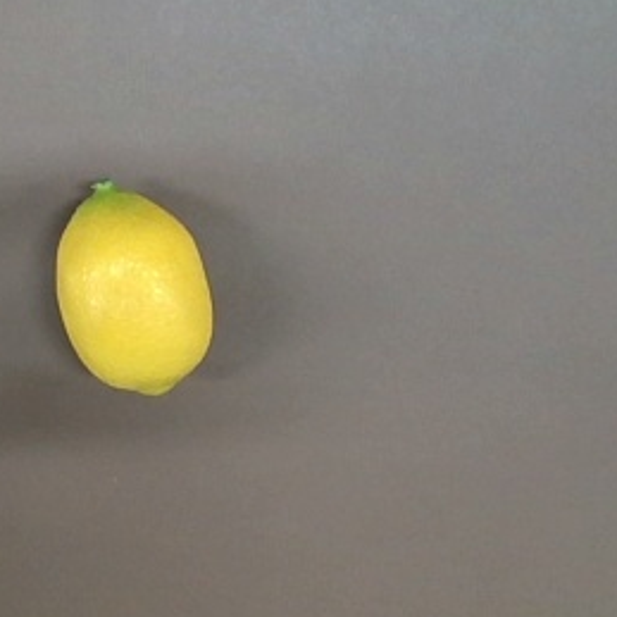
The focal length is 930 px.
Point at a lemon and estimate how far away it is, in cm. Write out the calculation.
Pixel: (134, 294)
Edge pixels: (134, 194), (134, 389)
Apparent span = 389 - 194 = 195 px
Physical span ≈ 8.0 cm
Distance = focal length * physical span / apparent span = 930 * 8.0 / 195 = 38.2 cm
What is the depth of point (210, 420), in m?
0.441
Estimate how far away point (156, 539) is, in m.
0.458
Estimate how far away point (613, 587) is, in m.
0.458
